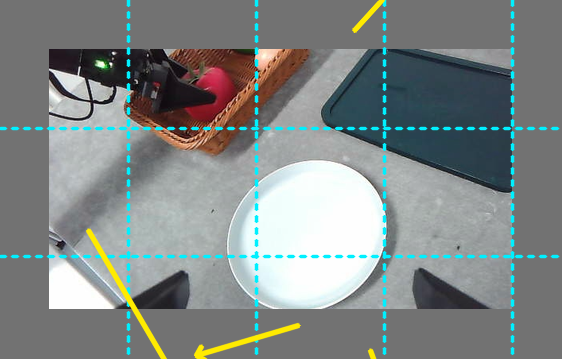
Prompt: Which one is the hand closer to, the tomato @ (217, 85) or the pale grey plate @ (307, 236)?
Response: the pale grey plate

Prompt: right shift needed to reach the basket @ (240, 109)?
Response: no

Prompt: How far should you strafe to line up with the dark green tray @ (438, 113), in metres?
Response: right by 0.170 m

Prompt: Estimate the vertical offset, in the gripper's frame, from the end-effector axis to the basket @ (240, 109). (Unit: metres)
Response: up by 0.002 m

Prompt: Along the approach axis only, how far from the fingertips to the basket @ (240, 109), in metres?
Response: ~0.405 m

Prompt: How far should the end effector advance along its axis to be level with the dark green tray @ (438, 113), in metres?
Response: ~0.350 m

